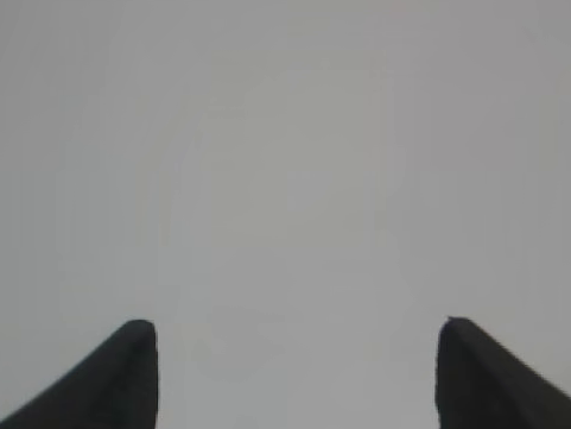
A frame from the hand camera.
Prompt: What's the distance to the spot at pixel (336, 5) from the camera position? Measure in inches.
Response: 20.4 in

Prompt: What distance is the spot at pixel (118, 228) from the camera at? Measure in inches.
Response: 20.4 in

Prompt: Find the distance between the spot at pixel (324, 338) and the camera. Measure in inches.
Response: 25.3 in

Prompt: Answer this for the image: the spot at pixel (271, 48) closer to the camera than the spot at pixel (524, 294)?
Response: yep

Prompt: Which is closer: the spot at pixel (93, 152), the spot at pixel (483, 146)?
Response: the spot at pixel (93, 152)

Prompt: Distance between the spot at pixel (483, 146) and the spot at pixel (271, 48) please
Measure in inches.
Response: 10.2 in

